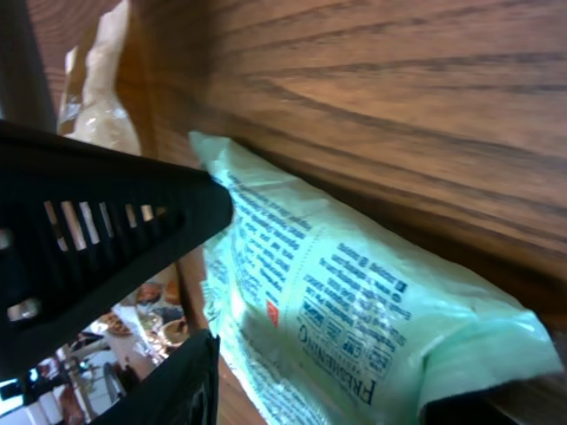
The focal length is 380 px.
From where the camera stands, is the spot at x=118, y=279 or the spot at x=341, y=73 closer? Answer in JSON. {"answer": "spot at x=341, y=73"}
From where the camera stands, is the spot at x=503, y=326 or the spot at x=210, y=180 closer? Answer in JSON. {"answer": "spot at x=503, y=326"}
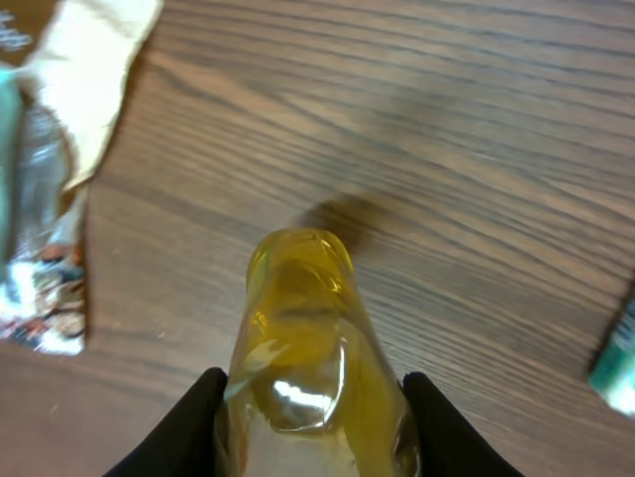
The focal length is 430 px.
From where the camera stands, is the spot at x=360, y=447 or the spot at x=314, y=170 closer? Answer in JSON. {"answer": "spot at x=360, y=447"}
